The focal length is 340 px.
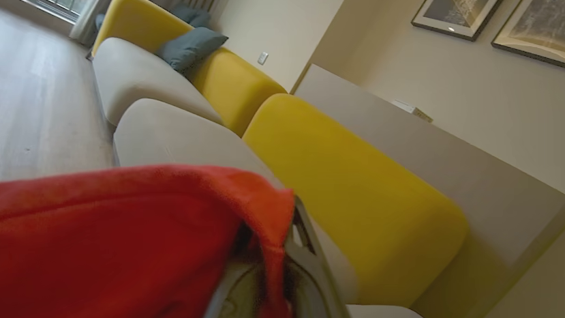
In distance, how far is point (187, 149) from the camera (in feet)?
3.706

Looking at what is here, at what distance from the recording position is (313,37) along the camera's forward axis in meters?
2.128

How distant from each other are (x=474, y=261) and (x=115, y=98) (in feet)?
5.279

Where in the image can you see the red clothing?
(42, 293)

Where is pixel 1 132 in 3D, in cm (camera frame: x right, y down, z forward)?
(-108.8, -10.1, 124.4)

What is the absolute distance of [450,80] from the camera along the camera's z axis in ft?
5.511

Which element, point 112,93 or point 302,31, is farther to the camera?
point 302,31

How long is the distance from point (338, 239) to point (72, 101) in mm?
1638

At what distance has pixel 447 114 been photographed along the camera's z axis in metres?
1.643

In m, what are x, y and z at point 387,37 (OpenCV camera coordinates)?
(0.642, -0.746, 2.050)

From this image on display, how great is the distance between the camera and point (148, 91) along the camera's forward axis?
1.571m

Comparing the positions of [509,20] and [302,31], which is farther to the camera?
[302,31]

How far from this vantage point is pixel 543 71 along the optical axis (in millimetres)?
1382

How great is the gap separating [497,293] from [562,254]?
318 millimetres

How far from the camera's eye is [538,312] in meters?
1.140

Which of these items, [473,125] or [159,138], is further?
[473,125]

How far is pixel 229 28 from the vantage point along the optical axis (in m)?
3.019

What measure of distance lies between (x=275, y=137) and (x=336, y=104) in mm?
411
